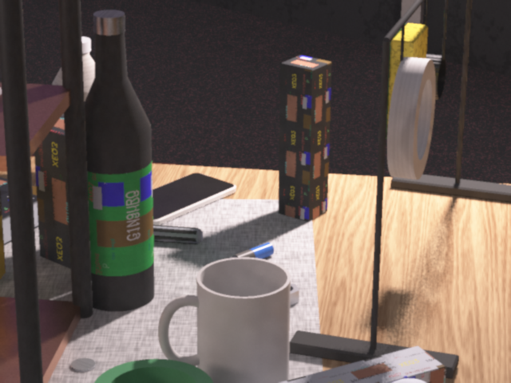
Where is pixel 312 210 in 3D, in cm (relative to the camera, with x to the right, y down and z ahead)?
(6.6, 2.2, 167.7)

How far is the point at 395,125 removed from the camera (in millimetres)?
1300

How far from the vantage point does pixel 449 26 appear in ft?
16.496

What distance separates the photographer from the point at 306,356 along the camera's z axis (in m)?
1.380

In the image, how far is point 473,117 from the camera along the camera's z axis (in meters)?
4.519

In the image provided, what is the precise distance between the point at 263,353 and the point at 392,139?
0.225m

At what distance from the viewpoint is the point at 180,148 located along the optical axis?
4.245 meters

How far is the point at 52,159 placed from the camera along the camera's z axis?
1521 millimetres

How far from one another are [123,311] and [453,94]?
3388mm

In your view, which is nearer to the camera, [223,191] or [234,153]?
[223,191]

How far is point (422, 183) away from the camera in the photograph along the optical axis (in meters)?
1.762

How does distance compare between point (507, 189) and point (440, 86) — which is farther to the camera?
point (507, 189)

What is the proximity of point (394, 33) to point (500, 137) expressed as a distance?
314.3 centimetres

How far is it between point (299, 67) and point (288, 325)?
1.331ft

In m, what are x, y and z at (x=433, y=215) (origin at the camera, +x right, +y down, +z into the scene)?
(0.211, 0.028, 1.702)

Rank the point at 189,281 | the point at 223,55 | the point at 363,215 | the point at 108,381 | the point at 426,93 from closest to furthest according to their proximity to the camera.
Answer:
the point at 108,381
the point at 426,93
the point at 189,281
the point at 363,215
the point at 223,55

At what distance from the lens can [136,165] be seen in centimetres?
141.2
